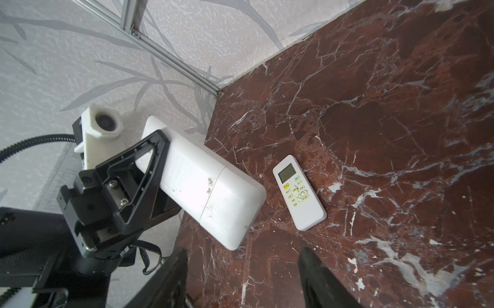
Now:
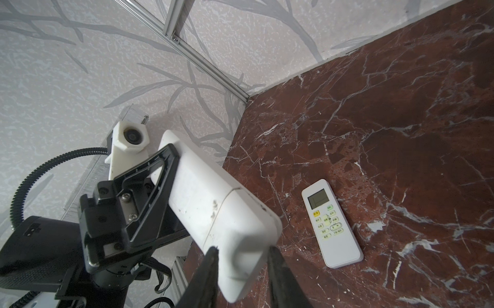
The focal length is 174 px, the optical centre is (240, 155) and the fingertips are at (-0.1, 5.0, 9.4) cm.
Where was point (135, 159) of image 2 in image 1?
[111, 147]
